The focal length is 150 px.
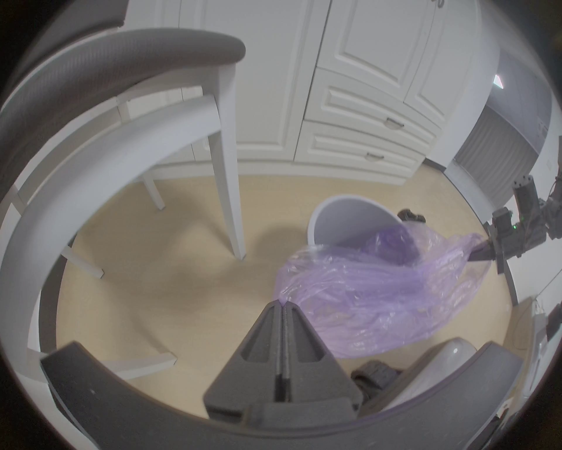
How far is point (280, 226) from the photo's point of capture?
0.506 meters

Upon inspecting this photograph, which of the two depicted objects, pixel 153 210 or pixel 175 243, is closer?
pixel 175 243

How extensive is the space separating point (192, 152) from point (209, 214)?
0.259 metres

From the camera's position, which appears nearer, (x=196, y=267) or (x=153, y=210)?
(x=196, y=267)

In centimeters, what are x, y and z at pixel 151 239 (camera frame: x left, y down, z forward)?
(42.3, 4.6, 40.0)

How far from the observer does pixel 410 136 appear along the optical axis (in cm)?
52.4

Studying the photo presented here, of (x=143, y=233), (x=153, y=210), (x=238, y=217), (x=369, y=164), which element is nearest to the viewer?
(x=238, y=217)

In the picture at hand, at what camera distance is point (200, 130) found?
0.383ft

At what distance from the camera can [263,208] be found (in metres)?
0.543

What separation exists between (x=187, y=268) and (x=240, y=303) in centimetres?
17.9

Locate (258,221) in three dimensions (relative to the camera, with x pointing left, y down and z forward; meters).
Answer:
(0.077, -0.013, 0.504)

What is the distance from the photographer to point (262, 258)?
1.412 ft

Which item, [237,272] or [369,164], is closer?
[237,272]

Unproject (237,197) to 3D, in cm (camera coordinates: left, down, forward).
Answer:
(7.2, -4.7, 24.3)

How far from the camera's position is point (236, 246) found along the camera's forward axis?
0.356 meters

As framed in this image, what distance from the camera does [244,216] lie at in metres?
0.512

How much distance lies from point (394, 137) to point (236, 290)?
0.869 m

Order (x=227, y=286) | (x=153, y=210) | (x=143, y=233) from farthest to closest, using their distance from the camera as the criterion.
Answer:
(x=153, y=210)
(x=143, y=233)
(x=227, y=286)

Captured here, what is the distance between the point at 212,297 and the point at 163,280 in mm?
155

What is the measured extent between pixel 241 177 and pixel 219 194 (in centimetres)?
44.3

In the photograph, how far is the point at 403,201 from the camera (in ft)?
2.414

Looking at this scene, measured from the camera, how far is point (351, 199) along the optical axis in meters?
0.277

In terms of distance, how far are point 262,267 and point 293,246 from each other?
0.116 metres
